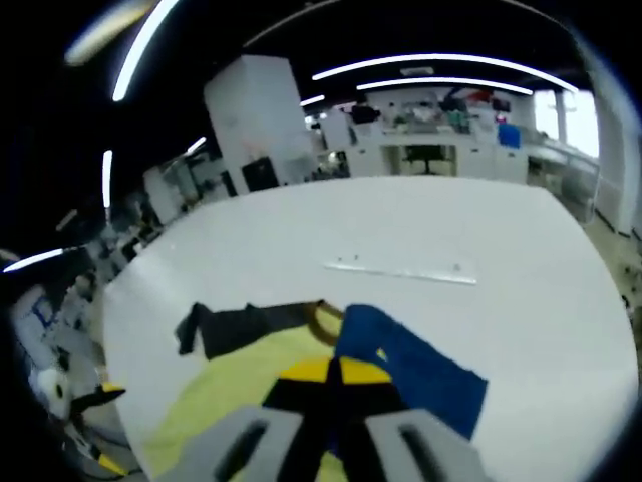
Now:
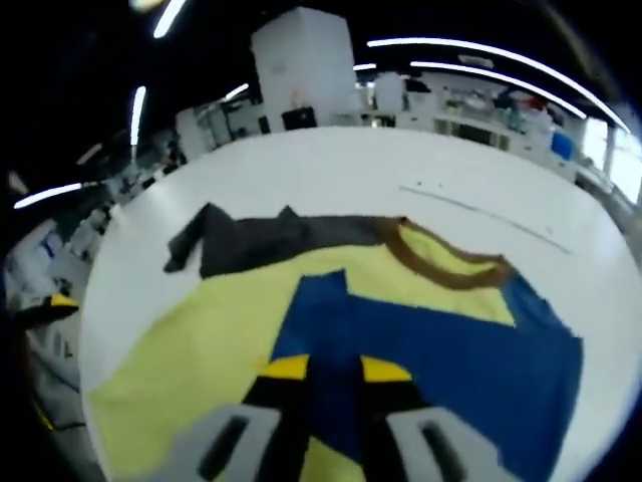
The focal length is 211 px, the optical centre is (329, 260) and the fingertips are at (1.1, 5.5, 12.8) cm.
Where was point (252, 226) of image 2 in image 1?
[228, 317]
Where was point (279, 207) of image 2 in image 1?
[243, 302]
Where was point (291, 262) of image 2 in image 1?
[257, 343]
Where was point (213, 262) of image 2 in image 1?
[211, 347]
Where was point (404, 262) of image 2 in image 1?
[318, 337]
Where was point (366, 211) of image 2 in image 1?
[299, 298]
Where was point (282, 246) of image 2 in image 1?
[250, 332]
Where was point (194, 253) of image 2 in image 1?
[196, 338]
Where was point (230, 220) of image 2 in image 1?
[212, 314]
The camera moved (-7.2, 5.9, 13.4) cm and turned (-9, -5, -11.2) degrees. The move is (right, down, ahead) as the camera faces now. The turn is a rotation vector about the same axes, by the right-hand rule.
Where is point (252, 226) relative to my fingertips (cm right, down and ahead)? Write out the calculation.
In image 1: (228, 317)
Lens distortion: too large to triangulate
Depth by eye ≈ 24.8 cm
Right of the camera ≈ -9.6 cm
Down from the camera ≈ -4.3 cm
Offset = (right, down, depth) - fingertips = (-9.6, -4.3, 24.8) - (1.1, 5.5, 12.8) = (-10.7, -9.8, 12.0) cm
If I closed now, would that point be between the fingertips? no
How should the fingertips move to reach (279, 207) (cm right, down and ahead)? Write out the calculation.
In image 1: (243, 302)
Lens distortion: too large to triangulate
Depth by eye ≈ 30.4 cm
Right of the camera ≈ -7.5 cm
Down from the camera ≈ -8.0 cm
Offset = (right, down, depth) - fingertips = (-7.5, -8.0, 30.4) - (1.1, 5.5, 12.8) = (-8.6, -13.5, 17.6) cm
If I closed now, would that point be between the fingertips? no
